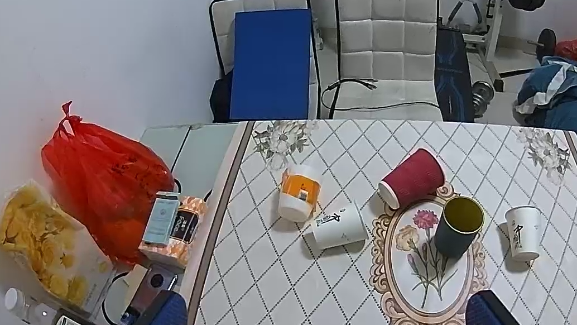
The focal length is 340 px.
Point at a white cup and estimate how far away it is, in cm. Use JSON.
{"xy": [524, 219], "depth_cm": 55.9}
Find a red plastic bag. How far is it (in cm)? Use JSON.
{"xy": [106, 177], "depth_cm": 57.4}
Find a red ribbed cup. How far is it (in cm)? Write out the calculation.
Location: (416, 177)
Edge pixels: (398, 166), (423, 196)
Size in pixels = √((423 - 398)² + (196 - 166)²) = 39 px
Real size ≈ 7.6 cm
Depth = focal length × real size / size in pixels = 340 × 7.6 / 39 = 66.3 cm
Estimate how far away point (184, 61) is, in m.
1.079
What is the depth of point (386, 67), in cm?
136.9
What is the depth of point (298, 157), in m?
0.774
